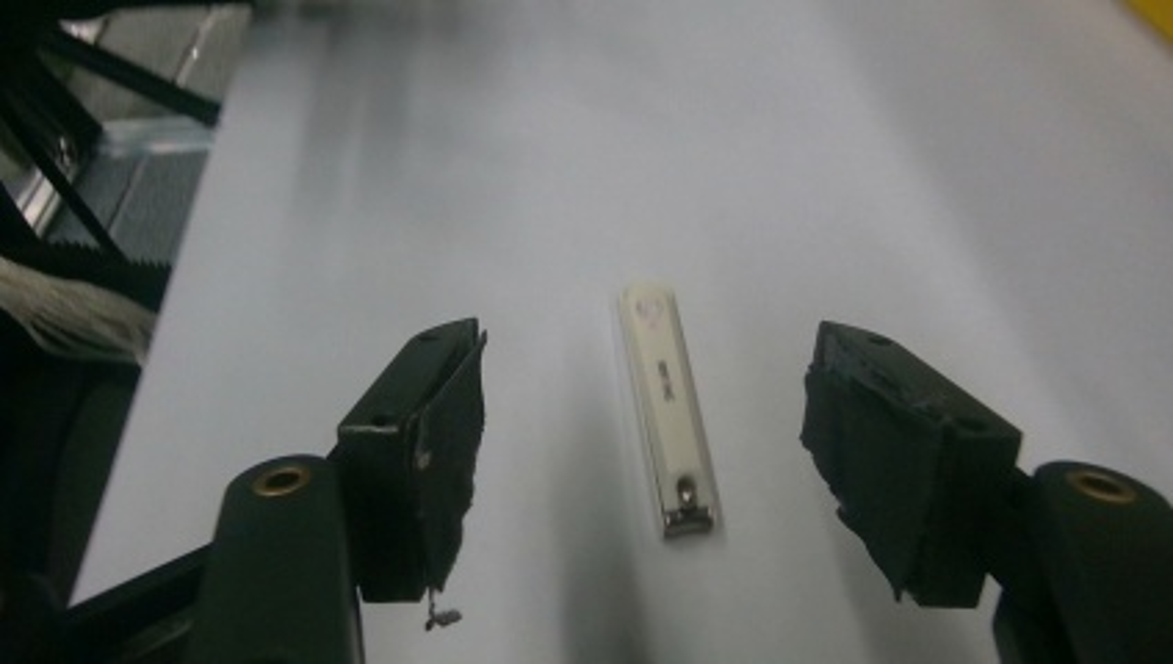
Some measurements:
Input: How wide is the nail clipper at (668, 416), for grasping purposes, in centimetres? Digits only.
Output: 1.5
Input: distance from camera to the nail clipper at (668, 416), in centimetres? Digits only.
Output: 14.7
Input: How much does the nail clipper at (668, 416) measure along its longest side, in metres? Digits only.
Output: 0.069
